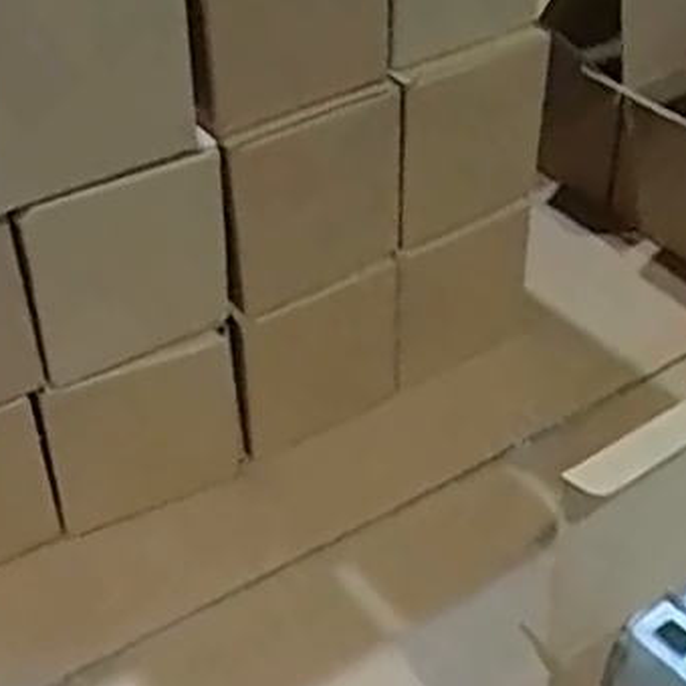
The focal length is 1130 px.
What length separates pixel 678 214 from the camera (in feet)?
2.407

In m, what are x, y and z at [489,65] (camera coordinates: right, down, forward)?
(0.073, -0.138, 0.557)

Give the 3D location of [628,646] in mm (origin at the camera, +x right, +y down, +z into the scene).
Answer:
(102, 108, 412)

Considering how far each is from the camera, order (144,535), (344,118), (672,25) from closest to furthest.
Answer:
(344,118), (144,535), (672,25)

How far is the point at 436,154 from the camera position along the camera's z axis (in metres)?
0.569

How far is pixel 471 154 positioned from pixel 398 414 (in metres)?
0.149

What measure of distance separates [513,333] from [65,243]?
0.265 metres

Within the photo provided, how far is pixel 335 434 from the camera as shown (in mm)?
613

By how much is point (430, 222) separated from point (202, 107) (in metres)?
0.163

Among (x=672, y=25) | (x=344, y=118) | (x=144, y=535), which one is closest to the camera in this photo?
(x=344, y=118)

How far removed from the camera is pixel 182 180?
1.795ft

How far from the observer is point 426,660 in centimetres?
50.1

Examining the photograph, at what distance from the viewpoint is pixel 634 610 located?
0.410 m

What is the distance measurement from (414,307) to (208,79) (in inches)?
7.66

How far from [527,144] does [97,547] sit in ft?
1.001

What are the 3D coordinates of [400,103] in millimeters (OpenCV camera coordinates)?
(27, -112, 525)

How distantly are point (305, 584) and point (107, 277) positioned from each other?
179 mm

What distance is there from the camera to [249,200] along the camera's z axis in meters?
0.510

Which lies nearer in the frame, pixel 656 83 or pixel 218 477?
pixel 218 477

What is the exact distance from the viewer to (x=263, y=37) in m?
0.472

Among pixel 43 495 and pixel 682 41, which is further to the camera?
pixel 682 41

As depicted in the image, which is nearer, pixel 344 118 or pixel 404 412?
pixel 344 118

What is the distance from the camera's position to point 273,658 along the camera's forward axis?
0.523 m
